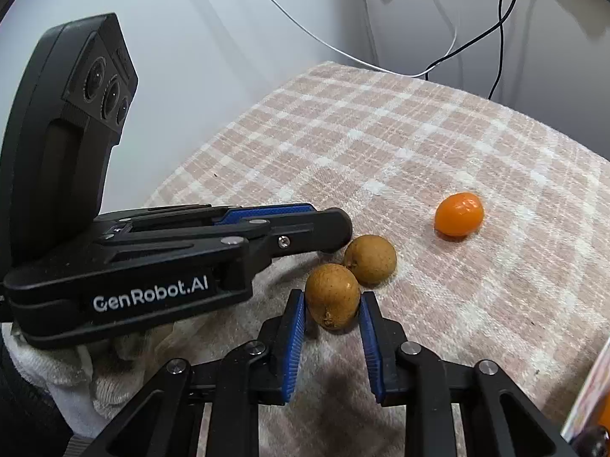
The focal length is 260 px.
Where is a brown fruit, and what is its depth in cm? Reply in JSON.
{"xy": [332, 293], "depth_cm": 11.0}
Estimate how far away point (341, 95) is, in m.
0.250
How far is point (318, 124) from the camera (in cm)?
22.9
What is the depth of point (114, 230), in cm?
8.8
